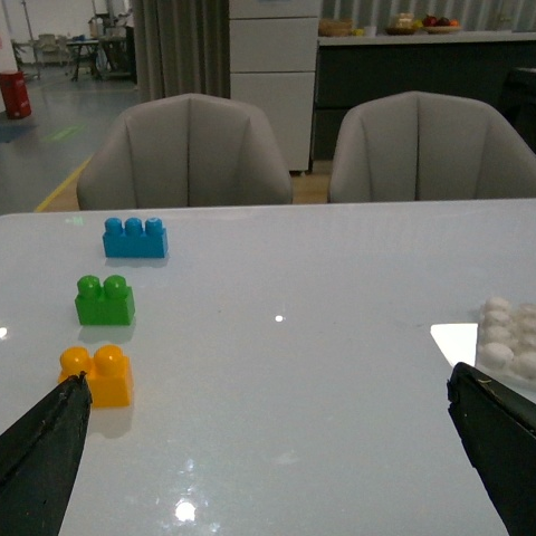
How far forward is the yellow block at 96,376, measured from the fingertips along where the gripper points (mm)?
233mm
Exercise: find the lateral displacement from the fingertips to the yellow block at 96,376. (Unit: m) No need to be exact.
0.12m left
